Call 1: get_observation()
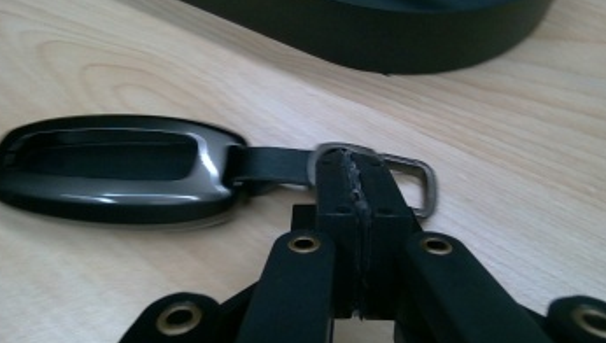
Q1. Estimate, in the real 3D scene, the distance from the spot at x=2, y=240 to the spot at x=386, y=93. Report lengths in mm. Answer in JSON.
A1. {"answer_mm": 145}

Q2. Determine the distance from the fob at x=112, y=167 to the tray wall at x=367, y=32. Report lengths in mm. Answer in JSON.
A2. {"answer_mm": 100}

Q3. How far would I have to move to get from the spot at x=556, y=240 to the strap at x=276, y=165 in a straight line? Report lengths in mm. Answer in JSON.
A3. {"answer_mm": 91}

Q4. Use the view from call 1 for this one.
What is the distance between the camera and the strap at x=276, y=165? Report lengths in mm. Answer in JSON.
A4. {"answer_mm": 104}

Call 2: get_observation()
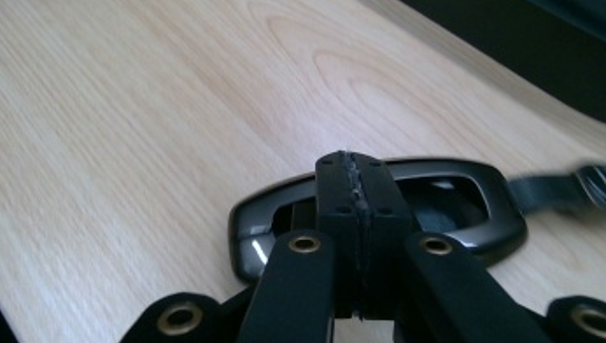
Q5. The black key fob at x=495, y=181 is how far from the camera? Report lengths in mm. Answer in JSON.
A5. {"answer_mm": 106}

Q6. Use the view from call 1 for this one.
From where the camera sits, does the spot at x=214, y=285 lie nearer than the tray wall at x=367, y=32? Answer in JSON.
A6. {"answer": true}

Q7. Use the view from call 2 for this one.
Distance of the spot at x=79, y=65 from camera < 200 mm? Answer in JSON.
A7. {"answer": true}

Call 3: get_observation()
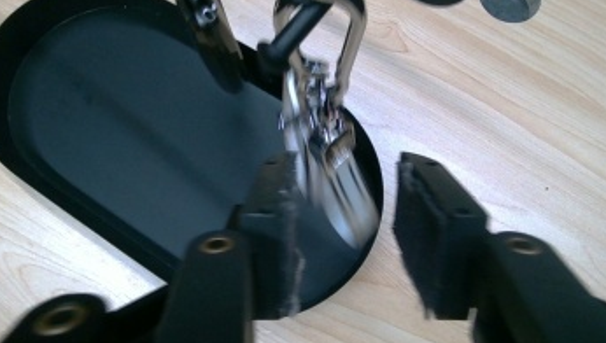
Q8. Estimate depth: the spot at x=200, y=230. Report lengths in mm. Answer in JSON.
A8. {"answer_mm": 265}

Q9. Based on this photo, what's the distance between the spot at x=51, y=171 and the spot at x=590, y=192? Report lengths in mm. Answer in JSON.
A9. {"answer_mm": 386}

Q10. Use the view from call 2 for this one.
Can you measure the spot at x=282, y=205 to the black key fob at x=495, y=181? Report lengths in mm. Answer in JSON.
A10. {"answer_mm": 61}

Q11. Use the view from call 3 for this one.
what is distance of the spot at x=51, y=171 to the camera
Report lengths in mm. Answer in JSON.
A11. {"answer_mm": 278}

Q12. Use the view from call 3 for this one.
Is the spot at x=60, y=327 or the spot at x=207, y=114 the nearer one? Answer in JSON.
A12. {"answer": "spot at x=60, y=327"}

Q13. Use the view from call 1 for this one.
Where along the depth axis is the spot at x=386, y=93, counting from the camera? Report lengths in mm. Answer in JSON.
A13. {"answer_mm": 151}

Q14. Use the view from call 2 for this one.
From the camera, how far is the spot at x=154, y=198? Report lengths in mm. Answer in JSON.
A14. {"answer_mm": 128}

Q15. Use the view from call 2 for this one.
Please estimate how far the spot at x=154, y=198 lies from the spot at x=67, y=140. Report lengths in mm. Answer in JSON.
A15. {"answer_mm": 42}

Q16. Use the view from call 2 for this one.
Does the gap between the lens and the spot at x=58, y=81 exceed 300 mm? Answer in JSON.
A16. {"answer": false}

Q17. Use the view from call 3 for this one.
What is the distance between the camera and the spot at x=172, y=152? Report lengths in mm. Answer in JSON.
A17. {"answer_mm": 278}

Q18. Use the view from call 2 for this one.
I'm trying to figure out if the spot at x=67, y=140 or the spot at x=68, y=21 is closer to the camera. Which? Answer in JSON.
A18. {"answer": "spot at x=67, y=140"}

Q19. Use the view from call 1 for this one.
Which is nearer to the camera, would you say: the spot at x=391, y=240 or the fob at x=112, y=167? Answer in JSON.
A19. {"answer": "spot at x=391, y=240"}

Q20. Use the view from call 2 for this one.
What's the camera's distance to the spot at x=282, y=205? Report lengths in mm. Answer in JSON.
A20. {"answer_mm": 96}

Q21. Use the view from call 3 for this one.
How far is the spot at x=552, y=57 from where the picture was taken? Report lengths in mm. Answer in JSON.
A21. {"answer_mm": 286}

